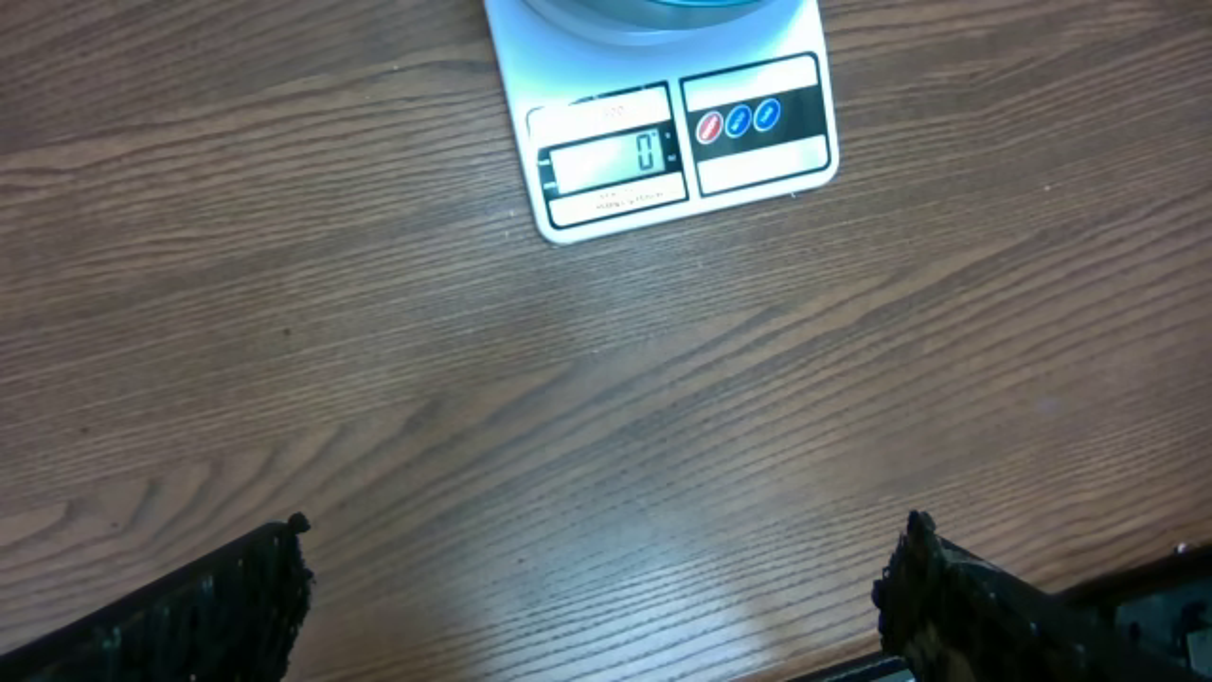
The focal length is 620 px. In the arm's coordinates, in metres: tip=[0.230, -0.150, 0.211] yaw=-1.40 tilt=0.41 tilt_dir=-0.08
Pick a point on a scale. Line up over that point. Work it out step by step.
Scale: pixel (675, 125)
Spot straight below the gripper: (558, 381)
Error right in the picture: about 0.053 m
Error up in the picture: about 0.125 m
Picture right, in the arm's axes = (cos(yaw), sin(yaw)) = (cos(-1.40), sin(-1.40)) = (0.170, -0.985)
Picture up, in the arm's axes = (-sin(yaw), cos(yaw)) = (0.985, 0.170)
Move = error right * picture right + error up * picture up = 0.053 * (0.170, -0.985) + 0.125 * (0.985, 0.170) = (0.132, -0.031) m
Goal = tip + move = (0.230, -0.150) + (0.132, -0.031) = (0.362, -0.181) m
Length of the move = sqrt(0.132^2 + (-0.031)^2) = 0.136 m
Already lined up (within 0.02 m)? 0.136 >= 0.02, so no
